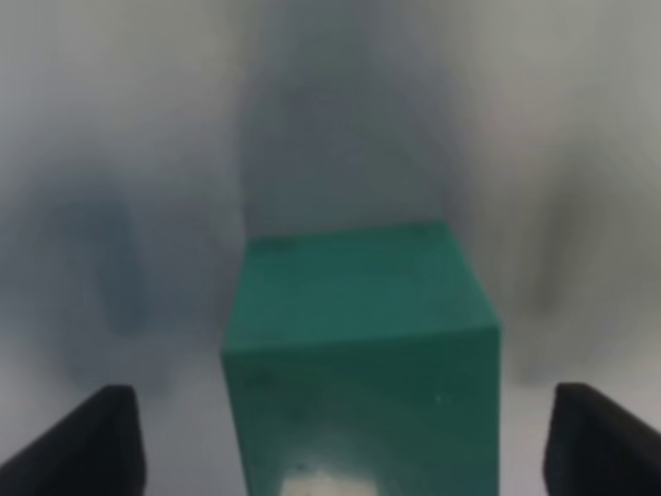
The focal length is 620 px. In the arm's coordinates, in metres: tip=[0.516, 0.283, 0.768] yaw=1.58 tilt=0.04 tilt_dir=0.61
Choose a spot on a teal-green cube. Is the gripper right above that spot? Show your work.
Teal-green cube: pixel (362, 350)
Going straight down, the gripper lands at: (353, 404)
Offset right in the image: about 0.000 m
Offset up in the image: about 0.028 m
Image right, in the arm's axes = (cos(yaw), sin(yaw)) = (cos(1.58), sin(1.58)) = (-0.009, 1.000)
Image up, in the arm's axes = (-sin(yaw), cos(yaw)) = (-1.000, -0.009)
Move = offset right * image right + offset up * image up = 0.000 * (-0.009, 1.000) + 0.028 * (-1.000, -0.009) = (-0.028, 0.000) m
New position = tip + move = (0.516, 0.283) + (-0.028, 0.000) = (0.488, 0.283) m
Length of the move = sqrt((-0.028)^2 + 0.000^2) = 0.028 m
Lined up (within 0.02 m)? 0.028 >= 0.02, so no
